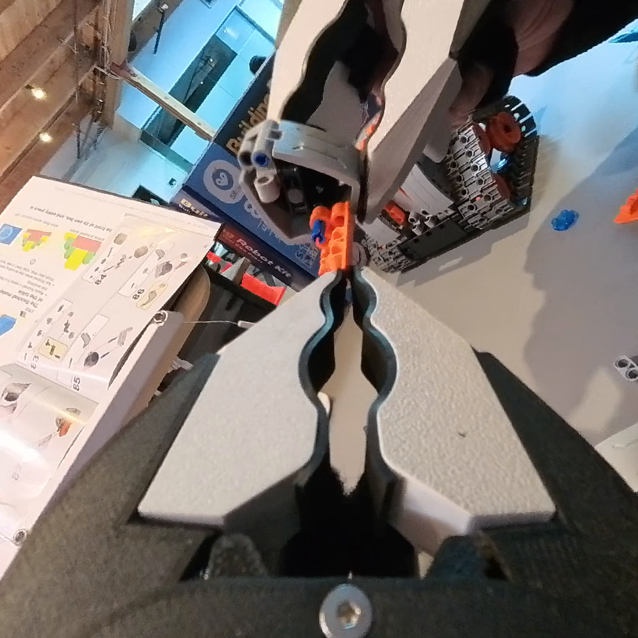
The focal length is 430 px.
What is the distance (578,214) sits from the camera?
0.284 m

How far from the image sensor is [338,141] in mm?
164

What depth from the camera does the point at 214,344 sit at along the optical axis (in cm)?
160.4

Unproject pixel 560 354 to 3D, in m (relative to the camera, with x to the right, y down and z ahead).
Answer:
(0.141, 0.020, 0.240)

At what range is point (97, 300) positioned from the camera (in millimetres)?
436

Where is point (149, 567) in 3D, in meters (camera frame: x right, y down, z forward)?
(-0.022, 0.033, 0.060)

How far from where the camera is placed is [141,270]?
442 millimetres

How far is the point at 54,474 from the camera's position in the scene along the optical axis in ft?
1.163

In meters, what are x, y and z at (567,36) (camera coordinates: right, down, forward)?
(0.133, -0.151, 0.219)

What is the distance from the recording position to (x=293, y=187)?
171 millimetres

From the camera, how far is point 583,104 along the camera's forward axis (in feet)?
1.127

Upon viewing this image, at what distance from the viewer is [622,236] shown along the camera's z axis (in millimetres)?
245
